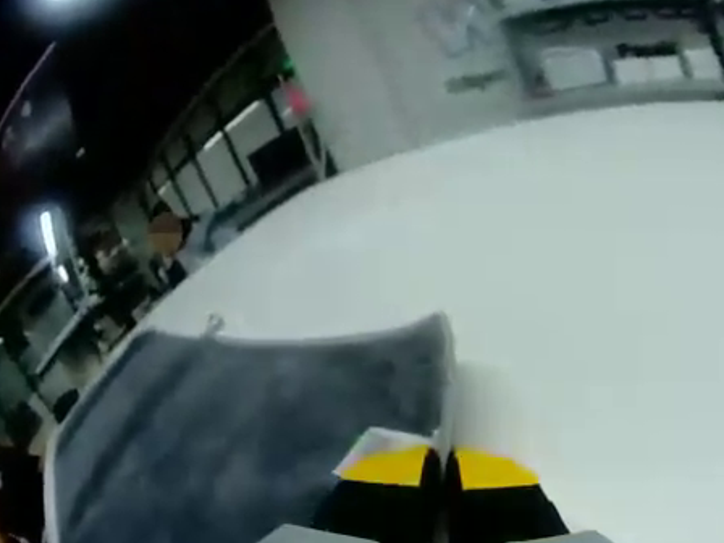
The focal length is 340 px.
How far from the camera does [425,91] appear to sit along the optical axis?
234.7cm

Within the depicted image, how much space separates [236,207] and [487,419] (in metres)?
2.741

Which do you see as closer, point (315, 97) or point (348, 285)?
point (348, 285)

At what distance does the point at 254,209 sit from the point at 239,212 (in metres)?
0.124

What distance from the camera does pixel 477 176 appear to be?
457 mm

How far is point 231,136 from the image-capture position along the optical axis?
3.967 meters

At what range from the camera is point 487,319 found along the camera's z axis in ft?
0.620

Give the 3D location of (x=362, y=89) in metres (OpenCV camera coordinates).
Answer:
(-0.051, -1.389, 2.378)

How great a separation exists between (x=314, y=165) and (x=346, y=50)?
97.9 centimetres

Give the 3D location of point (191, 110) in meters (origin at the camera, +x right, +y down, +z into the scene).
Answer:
(-2.419, -2.159, 3.899)

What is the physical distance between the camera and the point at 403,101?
2463 mm

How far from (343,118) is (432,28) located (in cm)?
99.8

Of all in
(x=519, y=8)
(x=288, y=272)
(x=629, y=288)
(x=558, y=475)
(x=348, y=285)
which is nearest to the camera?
(x=558, y=475)

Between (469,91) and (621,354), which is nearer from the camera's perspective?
(621,354)

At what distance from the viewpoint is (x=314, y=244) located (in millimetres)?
504

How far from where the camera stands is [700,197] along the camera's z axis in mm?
176

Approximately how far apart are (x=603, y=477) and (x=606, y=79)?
2213 mm

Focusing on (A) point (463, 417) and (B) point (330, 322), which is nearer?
(A) point (463, 417)

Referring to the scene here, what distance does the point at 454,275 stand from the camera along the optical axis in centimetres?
24.8

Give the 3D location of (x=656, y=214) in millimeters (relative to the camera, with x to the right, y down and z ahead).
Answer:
(222, -50, 190)

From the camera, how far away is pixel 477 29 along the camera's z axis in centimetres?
190.0

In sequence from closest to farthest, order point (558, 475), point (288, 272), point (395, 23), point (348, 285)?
point (558, 475), point (348, 285), point (288, 272), point (395, 23)

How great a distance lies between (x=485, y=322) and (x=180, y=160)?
5500mm
